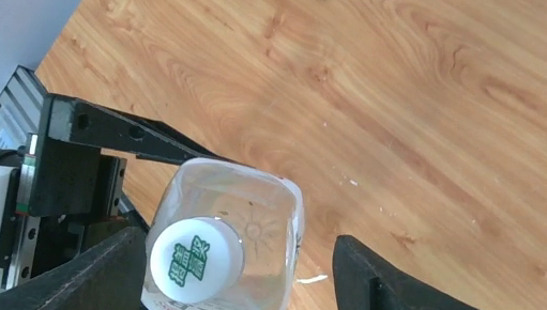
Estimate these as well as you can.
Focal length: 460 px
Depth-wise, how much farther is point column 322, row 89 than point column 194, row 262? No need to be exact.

Roughly 0.35m

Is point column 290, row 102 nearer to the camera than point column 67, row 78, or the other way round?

Point column 290, row 102

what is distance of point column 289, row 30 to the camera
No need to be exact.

Roughly 0.53m

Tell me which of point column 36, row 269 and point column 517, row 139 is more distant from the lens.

Point column 517, row 139

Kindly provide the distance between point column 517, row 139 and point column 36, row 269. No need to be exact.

Roughly 0.39m

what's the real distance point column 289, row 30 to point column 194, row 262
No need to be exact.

Roughly 0.42m

